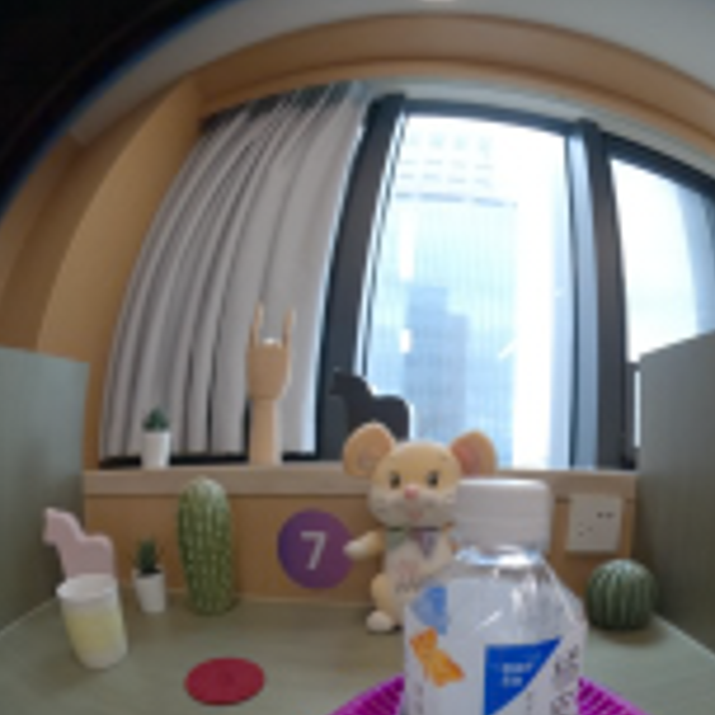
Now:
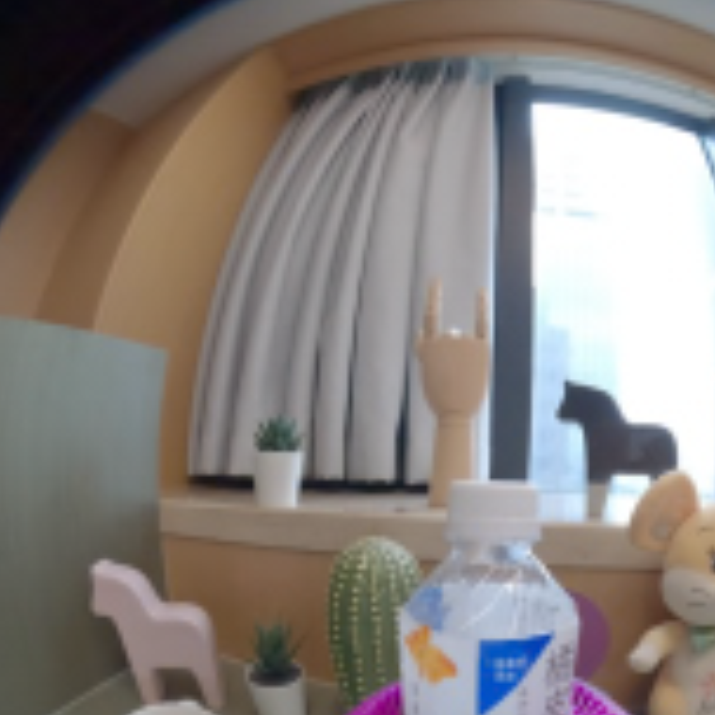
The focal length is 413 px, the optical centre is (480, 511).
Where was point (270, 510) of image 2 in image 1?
[148, 471]
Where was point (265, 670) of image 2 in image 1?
[142, 566]
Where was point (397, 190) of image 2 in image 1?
[259, 218]
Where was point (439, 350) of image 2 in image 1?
[256, 355]
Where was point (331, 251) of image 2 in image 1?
[205, 274]
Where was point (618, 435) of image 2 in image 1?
[366, 405]
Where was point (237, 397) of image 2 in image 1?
[134, 394]
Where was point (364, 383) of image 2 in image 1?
[221, 378]
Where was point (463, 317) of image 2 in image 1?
[296, 322]
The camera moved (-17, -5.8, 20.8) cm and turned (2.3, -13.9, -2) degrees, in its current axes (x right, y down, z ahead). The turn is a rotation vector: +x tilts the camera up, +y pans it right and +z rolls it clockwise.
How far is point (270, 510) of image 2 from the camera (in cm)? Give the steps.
Same point in image 1: (148, 471)
Lens distortion: too large to triangulate
Estimated depth ≈ 39.9 cm
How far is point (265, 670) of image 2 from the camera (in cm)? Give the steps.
Same point in image 1: (142, 566)
Lens distortion: too large to triangulate
Estimated depth ≈ 32.2 cm
